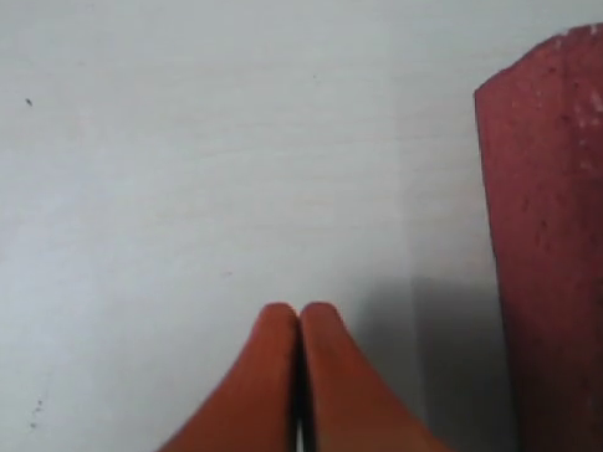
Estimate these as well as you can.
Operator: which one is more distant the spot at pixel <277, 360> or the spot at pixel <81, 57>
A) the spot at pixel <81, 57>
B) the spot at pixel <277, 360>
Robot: A) the spot at pixel <81, 57>
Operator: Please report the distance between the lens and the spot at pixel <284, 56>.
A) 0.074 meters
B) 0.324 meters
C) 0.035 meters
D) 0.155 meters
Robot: D) 0.155 meters
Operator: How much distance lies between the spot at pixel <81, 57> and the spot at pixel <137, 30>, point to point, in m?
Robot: 0.016 meters
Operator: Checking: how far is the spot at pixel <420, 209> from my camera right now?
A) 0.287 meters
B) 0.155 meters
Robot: B) 0.155 meters
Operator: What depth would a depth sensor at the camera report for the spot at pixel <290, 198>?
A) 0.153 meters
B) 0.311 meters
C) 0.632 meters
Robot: A) 0.153 meters
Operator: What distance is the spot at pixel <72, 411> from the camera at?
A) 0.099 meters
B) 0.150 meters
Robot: B) 0.150 meters
